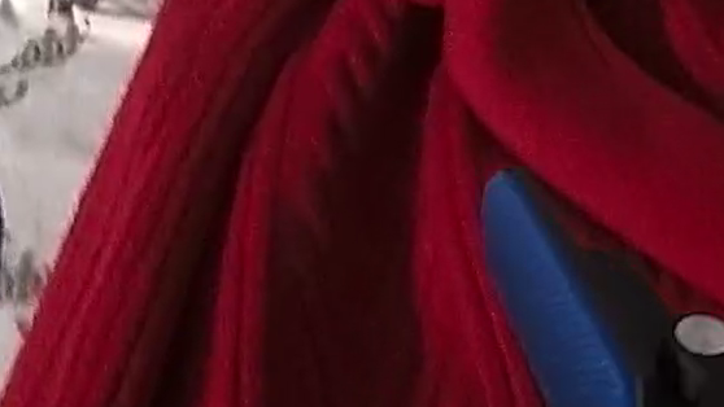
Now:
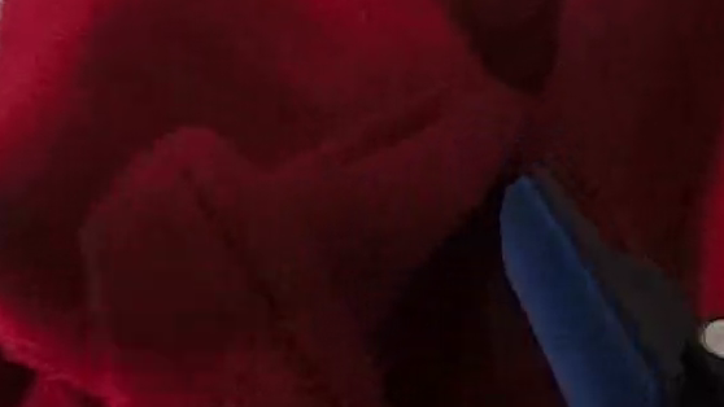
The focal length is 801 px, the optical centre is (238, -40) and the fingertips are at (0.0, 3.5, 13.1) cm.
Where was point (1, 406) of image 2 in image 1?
[324, 1]
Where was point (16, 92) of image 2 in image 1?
out of view
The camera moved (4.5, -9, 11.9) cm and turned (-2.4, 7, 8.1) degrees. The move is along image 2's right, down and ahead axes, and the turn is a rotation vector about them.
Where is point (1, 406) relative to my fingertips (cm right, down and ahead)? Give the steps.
In image 1: (324, 1)
Lens distortion: too large to triangulate
Depth ≈ 14.3 cm
Right of the camera ≈ -4.9 cm
Down from the camera ≈ 9.3 cm
From the fingertips = (right, down, depth) − fingertips = (-4.9, 9.3, 14.3) − (0.0, 3.5, 13.1) = (-4.9, 5.8, 1.2) cm
Would closing now pinch that exact spot? no
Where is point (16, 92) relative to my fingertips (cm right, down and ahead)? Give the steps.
In image 1: out of view, so can't triangulate
Depth ≈ 16.8 cm
Right of the camera ≈ -4.8 cm
Down from the camera ≈ 2.9 cm
From the fingertips = (right, down, depth) − fingertips = (-4.8, 2.9, 16.8) − (0.0, 3.5, 13.1) = (-4.8, -0.6, 3.7) cm
Would closing now pinch that exact spot? no
